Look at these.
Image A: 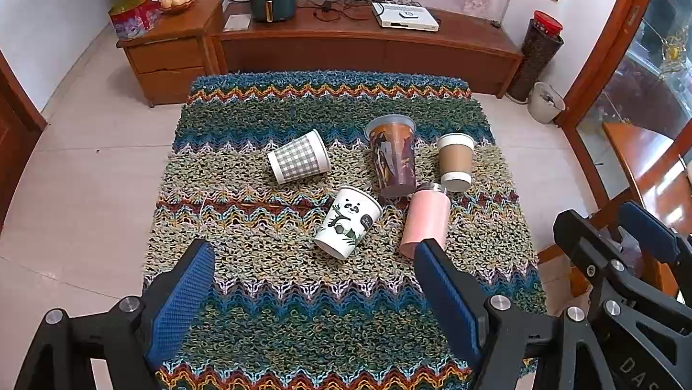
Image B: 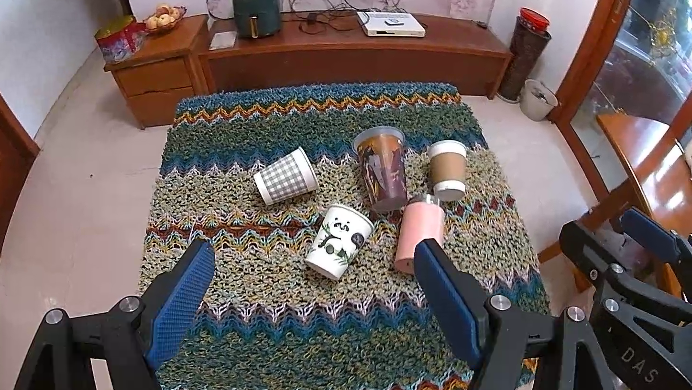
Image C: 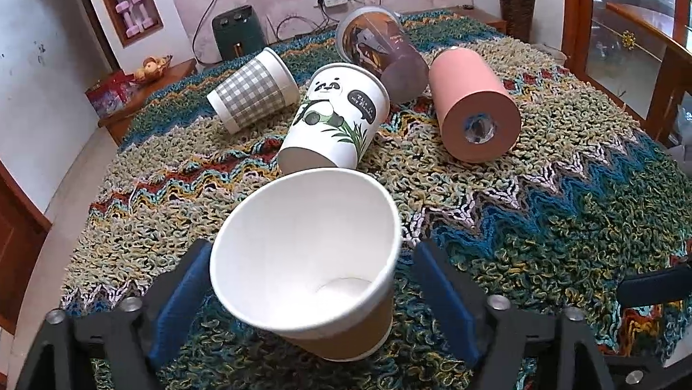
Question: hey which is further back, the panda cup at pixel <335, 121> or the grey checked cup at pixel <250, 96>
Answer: For the panda cup at pixel <335, 121> versus the grey checked cup at pixel <250, 96>, the deeper object is the grey checked cup.

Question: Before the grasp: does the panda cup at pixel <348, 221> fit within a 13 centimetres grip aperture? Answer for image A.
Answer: Yep

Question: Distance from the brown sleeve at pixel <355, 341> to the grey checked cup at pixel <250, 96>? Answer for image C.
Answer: In the real scene, the grey checked cup at pixel <250, 96> and the brown sleeve at pixel <355, 341> are separated by 24.7 centimetres, point to point.

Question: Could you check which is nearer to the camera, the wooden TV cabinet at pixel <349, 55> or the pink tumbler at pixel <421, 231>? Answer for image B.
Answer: Measured from the camera, the closer of the wooden TV cabinet at pixel <349, 55> and the pink tumbler at pixel <421, 231> is the pink tumbler.

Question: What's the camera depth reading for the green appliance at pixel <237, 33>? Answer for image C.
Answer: The green appliance at pixel <237, 33> sits 123.6 centimetres from the camera.

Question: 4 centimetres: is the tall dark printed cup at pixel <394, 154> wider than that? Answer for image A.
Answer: Yep

